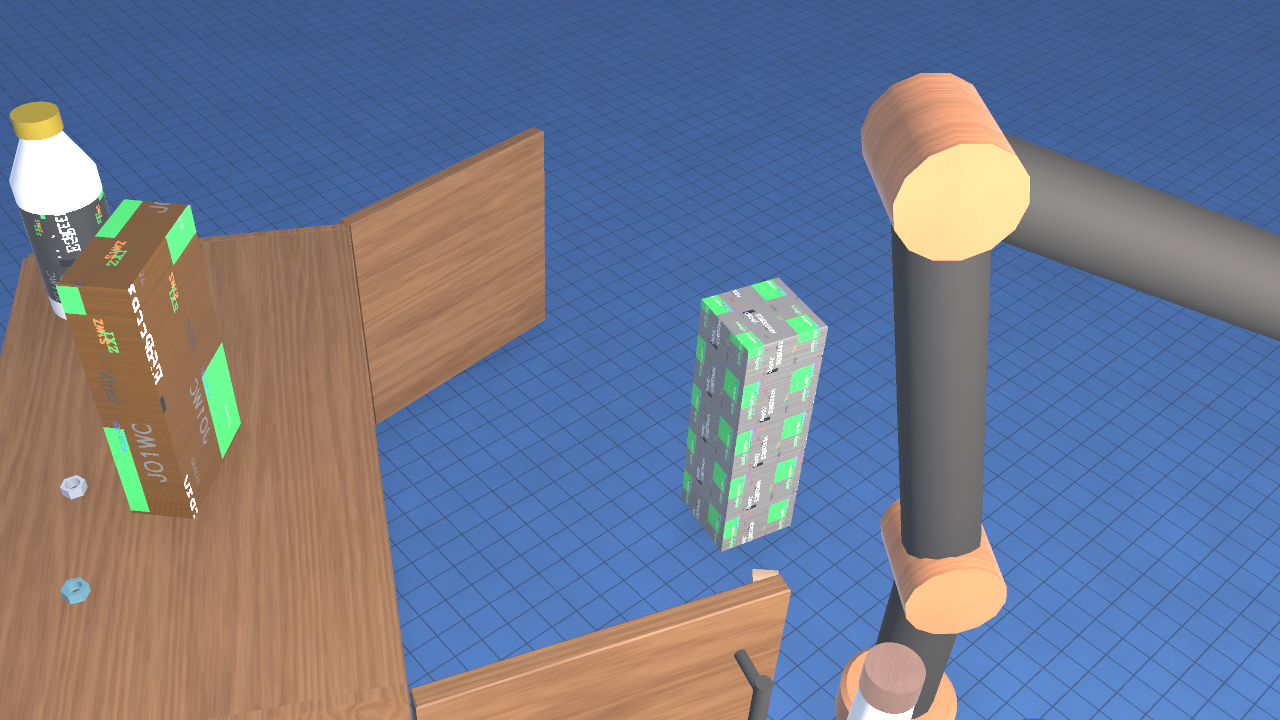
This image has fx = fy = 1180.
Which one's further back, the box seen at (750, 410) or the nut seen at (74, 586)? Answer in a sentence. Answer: Between the box seen at (750, 410) and the nut seen at (74, 586), the object deeper in the scene is the box.
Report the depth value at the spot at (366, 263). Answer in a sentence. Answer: From the look of it, the spot at (366, 263) is 1013 millimetres from the camera.
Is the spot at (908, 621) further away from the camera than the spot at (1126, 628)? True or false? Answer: False
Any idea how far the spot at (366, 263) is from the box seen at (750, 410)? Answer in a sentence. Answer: A straight line from the spot at (366, 263) to the box seen at (750, 410) would be 357 millimetres long.
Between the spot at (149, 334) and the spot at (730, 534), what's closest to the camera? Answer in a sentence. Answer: Of the spot at (149, 334) and the spot at (730, 534), the camera is closer to the spot at (149, 334).
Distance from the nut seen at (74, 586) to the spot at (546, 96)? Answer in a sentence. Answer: A string stretched from the spot at (546, 96) to the nut seen at (74, 586) would measure 1116 millimetres.
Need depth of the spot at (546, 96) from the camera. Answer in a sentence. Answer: From the lens, the spot at (546, 96) is about 1655 millimetres away.
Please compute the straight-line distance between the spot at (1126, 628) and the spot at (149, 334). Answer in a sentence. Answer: Going straight from the spot at (1126, 628) to the spot at (149, 334) covers 791 millimetres.
